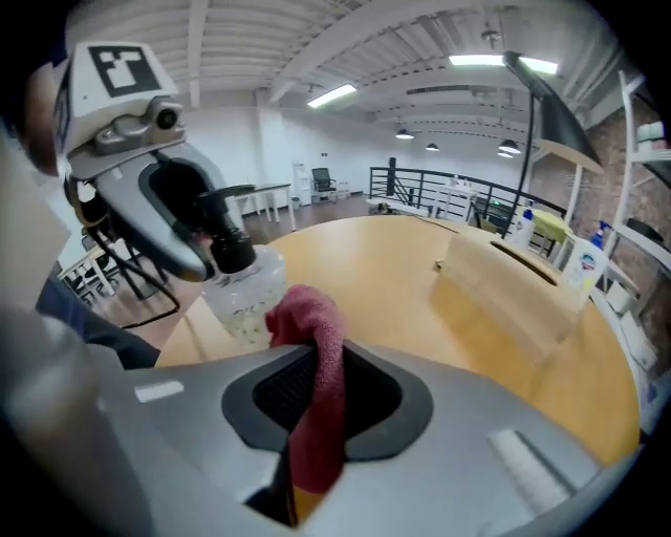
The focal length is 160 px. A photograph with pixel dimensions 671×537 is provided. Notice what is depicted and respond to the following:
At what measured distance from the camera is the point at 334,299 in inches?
9.16

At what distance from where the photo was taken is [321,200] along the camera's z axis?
4.04 meters

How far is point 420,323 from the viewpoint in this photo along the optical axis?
185 millimetres

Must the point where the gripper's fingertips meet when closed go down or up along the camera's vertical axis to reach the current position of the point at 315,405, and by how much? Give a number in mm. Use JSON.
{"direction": "down", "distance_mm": 30}

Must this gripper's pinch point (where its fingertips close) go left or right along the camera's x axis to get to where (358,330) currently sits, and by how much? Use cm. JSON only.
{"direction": "right", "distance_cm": 3.8}

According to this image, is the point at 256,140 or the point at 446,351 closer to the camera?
the point at 446,351

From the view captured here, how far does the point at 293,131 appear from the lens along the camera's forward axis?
304.4 centimetres

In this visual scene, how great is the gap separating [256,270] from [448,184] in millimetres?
2878

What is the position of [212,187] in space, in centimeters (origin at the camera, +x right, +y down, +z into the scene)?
(-10.1, -6.3, 10.5)

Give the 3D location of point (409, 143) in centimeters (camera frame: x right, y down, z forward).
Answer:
(268.6, -422.4, 445.3)

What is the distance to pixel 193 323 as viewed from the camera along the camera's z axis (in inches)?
7.46

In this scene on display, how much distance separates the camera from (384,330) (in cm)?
18.2

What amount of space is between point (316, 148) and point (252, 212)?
227.6cm

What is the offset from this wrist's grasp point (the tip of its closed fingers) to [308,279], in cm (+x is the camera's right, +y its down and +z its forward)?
(-3.6, -2.4, 17.1)

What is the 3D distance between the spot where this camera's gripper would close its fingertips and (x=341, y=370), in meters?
0.03

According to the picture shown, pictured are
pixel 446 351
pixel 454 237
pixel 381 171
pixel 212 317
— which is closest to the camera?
pixel 446 351

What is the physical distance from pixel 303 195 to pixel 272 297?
4014 mm

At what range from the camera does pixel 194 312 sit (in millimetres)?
210

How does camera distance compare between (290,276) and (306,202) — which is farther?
(306,202)

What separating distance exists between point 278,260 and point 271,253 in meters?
0.01

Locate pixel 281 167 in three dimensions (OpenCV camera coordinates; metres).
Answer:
(-1.190, -2.210, 3.225)

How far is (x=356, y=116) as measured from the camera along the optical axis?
142.54 inches

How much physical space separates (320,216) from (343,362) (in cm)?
313.2

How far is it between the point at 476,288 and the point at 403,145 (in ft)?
20.58

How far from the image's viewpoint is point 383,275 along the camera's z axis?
0.909 feet

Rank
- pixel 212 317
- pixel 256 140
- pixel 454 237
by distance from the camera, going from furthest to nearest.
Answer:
pixel 256 140
pixel 454 237
pixel 212 317

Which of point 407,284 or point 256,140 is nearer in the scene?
point 407,284
